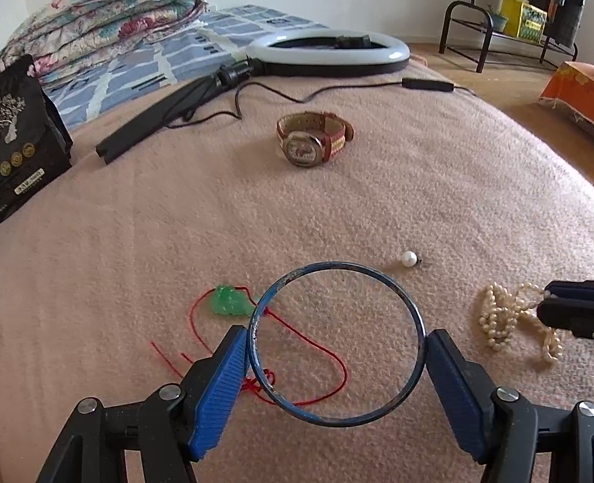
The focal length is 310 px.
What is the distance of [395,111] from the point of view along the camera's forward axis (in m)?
0.280

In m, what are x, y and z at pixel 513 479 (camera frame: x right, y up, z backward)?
(0.042, -0.049, -0.035)

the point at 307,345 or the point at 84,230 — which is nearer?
the point at 307,345

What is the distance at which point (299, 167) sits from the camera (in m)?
0.227

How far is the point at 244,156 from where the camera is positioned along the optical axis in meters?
0.241

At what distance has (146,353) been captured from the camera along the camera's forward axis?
14.2 cm

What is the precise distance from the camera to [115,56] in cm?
68.7

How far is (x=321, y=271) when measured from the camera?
0.545 ft

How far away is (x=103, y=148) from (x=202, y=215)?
169 mm

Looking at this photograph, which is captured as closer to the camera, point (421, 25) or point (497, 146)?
point (497, 146)

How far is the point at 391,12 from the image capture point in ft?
4.443

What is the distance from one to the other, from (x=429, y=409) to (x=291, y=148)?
0.197m

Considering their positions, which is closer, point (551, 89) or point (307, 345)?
point (307, 345)

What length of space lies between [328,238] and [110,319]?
14.3cm

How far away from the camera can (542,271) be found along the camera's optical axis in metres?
0.152

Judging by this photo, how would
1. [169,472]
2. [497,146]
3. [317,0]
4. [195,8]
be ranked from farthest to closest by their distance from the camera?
[317,0] > [195,8] > [497,146] > [169,472]

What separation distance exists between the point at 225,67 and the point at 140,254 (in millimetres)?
270

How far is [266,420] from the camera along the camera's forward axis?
119 mm

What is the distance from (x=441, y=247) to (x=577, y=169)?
1084 mm

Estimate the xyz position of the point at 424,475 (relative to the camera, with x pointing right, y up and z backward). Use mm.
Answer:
(52, -102, -95)

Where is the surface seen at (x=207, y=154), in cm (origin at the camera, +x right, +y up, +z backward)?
(-7.9, 7.5, -24.9)

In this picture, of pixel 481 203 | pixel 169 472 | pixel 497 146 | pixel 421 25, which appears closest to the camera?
pixel 169 472

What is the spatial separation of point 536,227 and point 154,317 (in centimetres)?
26.4
